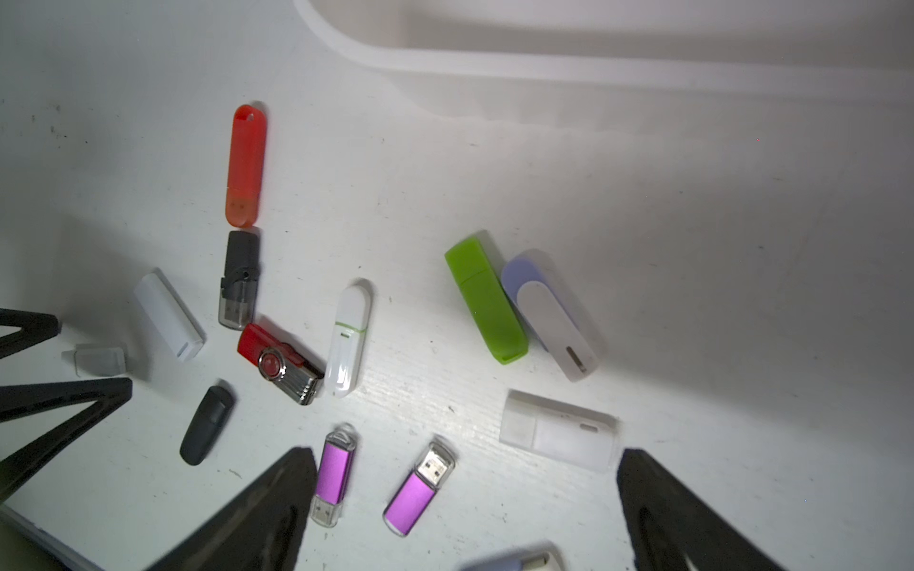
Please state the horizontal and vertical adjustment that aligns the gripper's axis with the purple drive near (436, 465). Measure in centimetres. To line the gripper up with the purple drive near (436, 465) in its own frame, it should move 1.1cm left and 6.3cm down.
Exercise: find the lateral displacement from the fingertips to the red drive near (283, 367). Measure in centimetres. Estimate: 9.5cm left.
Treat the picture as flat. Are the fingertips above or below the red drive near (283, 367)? In the picture, the fingertips are below the red drive near (283, 367).
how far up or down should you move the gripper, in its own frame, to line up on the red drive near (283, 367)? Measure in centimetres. The up/down offset of the red drive near (283, 367) from the tool axis, in the gripper's frame, is 2.9cm down.
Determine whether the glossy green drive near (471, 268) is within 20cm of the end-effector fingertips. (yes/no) yes
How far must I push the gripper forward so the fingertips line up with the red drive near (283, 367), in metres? Something like 0.075m.
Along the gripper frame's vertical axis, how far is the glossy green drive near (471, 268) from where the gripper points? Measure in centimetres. The up/down offset of the glossy green drive near (471, 268) from the tool axis, in the end effector's frame, is 2.7cm up.
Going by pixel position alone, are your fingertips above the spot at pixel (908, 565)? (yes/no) Yes.
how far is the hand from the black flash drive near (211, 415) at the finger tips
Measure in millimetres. I'd put it at 179mm.
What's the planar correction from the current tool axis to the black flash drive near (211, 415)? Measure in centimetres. In the end effector's frame, pointing the fingers straight at the black flash drive near (211, 415) calls for a shift of 14.9cm left and 6.4cm down.
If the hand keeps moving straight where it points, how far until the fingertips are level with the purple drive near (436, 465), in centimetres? Estimated 4.6cm.
